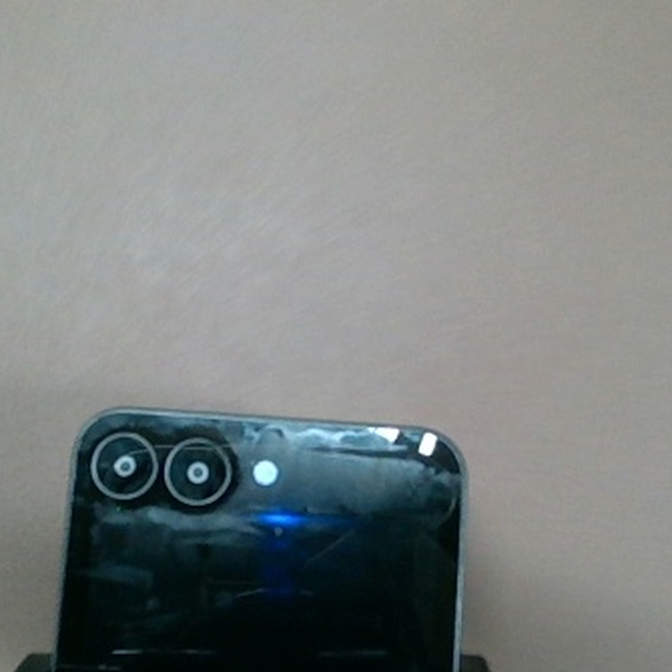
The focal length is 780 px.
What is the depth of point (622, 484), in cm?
19.3
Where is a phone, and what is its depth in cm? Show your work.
Location: (255, 656)
Opposite edges: (56, 638), (457, 665)
Size in the image = √((457 − 56)² + (665 − 638)²) = 402 px
Physical size ≈ 7.2 cm
Distance from the camera = focal length × physical size / size in the image = 780 × 7.2 / 402 = 14.0 cm
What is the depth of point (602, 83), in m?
0.195
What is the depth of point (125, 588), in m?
0.139
